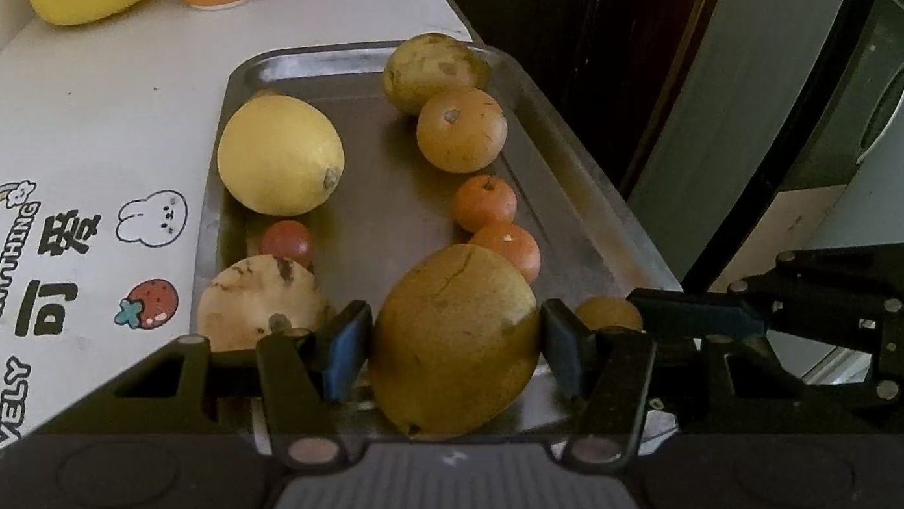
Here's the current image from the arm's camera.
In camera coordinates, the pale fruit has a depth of 6 inches.
